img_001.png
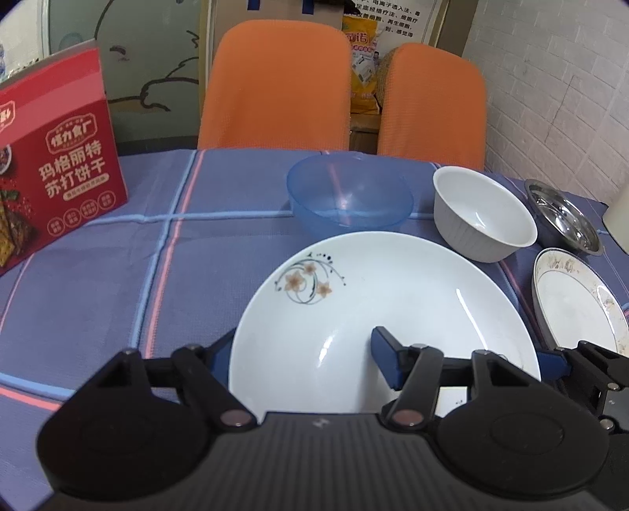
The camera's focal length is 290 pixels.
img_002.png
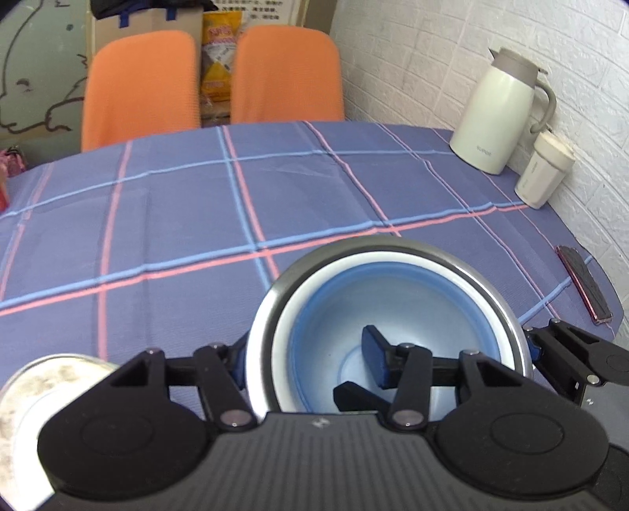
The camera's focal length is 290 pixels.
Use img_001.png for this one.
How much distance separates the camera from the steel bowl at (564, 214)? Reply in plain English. The z-distance from the camera to the steel bowl at (564, 214) is 30.0 cm.
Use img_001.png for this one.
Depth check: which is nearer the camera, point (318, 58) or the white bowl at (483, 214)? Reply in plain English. Of the white bowl at (483, 214) and point (318, 58), the one nearer the lens is the white bowl at (483, 214).
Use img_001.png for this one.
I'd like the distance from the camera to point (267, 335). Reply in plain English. In camera coordinates, point (267, 335) has a depth of 13.3 cm.
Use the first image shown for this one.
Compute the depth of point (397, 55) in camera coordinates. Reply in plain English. The range from the camera to point (397, 55) is 61.9 cm.
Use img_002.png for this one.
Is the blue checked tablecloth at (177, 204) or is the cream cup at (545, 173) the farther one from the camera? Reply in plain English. Of the pair the blue checked tablecloth at (177, 204) and the cream cup at (545, 173), the one farther out is the cream cup.
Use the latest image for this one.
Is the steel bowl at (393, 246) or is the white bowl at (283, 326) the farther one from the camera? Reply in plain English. Of the steel bowl at (393, 246) and the white bowl at (283, 326), the more distant from the viewpoint is the steel bowl.
